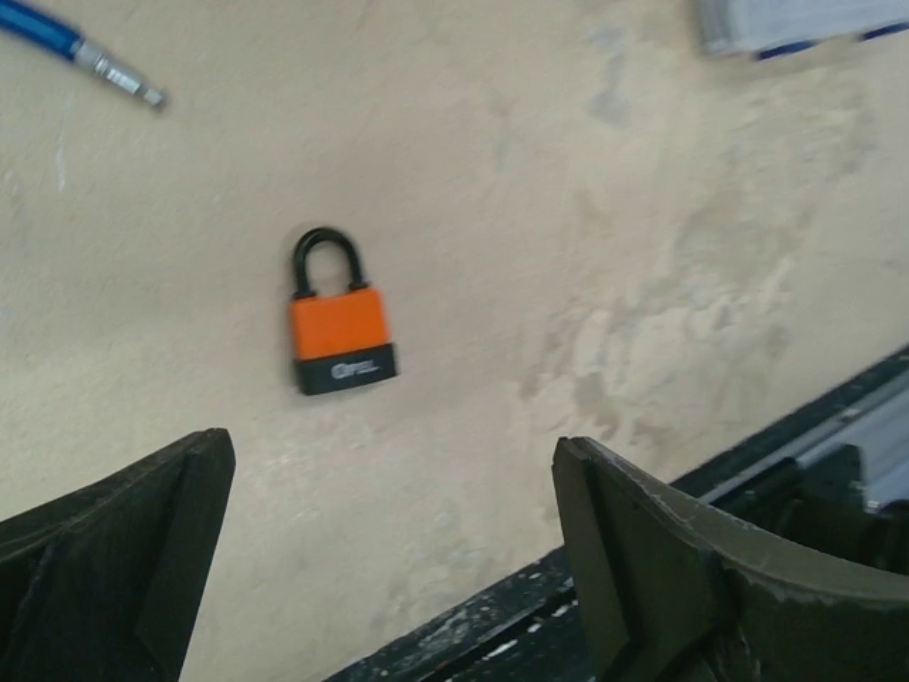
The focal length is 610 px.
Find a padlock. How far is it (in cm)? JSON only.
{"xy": [345, 358], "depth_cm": 26.9}
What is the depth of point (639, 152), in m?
0.369
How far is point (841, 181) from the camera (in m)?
0.469
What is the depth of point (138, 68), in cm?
24.1
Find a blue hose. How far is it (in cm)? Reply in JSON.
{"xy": [40, 36], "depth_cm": 21.7}
